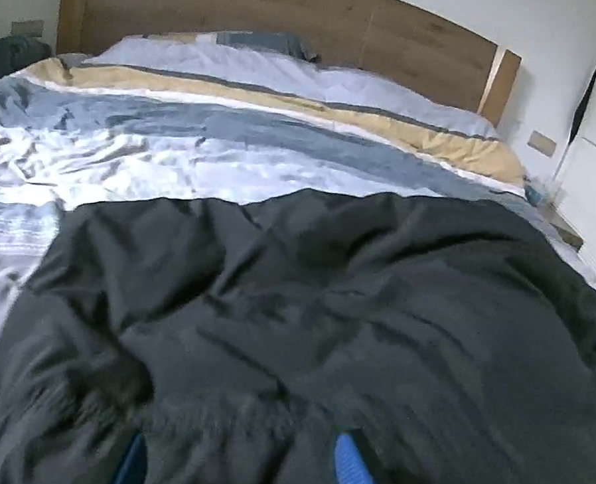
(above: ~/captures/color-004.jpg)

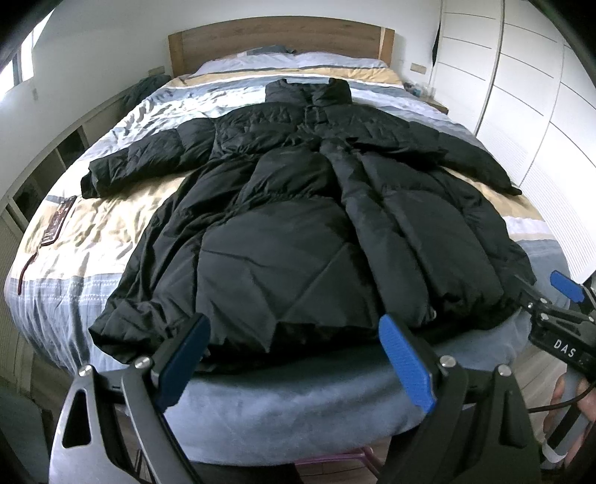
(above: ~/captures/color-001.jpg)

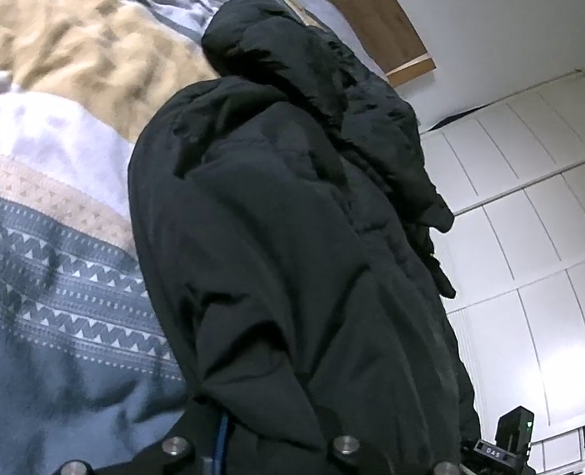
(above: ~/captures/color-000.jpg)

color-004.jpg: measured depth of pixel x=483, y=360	17.3cm
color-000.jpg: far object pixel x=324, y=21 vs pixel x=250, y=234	Pixel x=324, y=21
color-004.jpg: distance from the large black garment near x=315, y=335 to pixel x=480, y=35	179.1cm
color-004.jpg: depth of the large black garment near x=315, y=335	20.0cm
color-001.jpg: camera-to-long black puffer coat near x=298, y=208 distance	23.9cm
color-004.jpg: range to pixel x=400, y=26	144.7cm
